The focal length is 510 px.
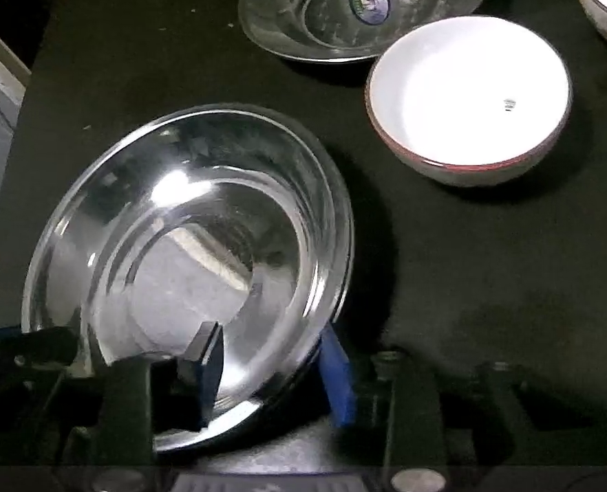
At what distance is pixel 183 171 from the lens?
23.6 cm

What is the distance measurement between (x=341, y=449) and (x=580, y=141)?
0.166 meters

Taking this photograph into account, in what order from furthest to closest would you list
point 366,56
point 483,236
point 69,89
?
point 69,89
point 366,56
point 483,236

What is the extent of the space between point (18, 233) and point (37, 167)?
5.4 centimetres

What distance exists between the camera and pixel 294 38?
28.3cm

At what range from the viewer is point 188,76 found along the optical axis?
31.1 centimetres

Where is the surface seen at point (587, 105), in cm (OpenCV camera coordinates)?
(13.6, -6.4, 21.2)

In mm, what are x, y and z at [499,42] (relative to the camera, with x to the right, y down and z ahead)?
(91, -91, 209)

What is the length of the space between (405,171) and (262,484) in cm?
18.9

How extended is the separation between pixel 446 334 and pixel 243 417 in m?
0.083

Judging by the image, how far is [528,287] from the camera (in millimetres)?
186

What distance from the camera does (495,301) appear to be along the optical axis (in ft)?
0.619

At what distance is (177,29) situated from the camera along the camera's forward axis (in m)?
0.344

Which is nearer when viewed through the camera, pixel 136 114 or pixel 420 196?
pixel 420 196

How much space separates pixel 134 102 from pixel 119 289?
15.3 centimetres

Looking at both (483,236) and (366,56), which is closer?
(483,236)

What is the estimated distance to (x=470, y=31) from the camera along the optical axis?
0.703ft

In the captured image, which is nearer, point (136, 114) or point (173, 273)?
point (173, 273)

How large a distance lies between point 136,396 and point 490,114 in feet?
0.659

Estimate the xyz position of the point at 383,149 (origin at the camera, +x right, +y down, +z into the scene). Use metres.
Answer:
(0.038, -0.045, 0.238)

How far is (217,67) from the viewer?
1.005 feet

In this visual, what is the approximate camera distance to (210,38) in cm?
32.4

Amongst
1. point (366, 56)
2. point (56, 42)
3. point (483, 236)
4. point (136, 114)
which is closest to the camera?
point (483, 236)
